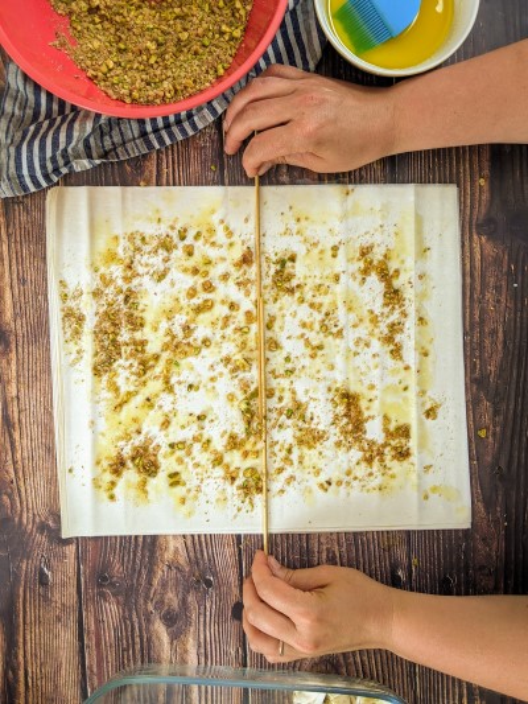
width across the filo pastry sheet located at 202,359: 319 mm
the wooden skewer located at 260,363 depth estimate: 852 mm
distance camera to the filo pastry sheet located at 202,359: 858 mm
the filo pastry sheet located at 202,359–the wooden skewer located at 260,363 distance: 46 mm
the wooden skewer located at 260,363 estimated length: 291 mm
